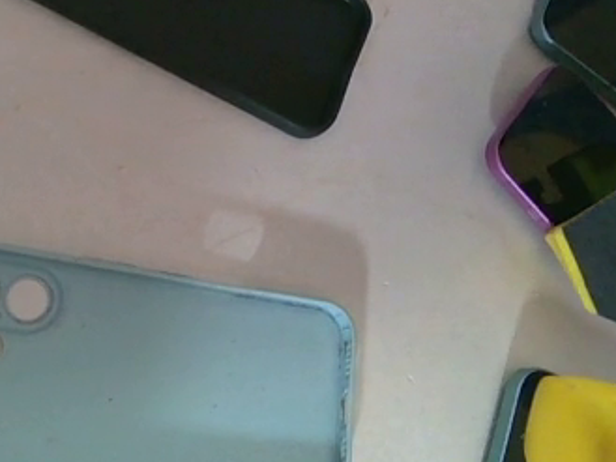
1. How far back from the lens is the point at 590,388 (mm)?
91
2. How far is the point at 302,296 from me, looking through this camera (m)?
0.283
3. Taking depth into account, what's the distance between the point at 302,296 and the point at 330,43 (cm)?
10.7
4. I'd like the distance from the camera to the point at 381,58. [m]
0.322
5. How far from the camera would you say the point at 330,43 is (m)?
0.309
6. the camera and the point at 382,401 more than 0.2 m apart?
Yes
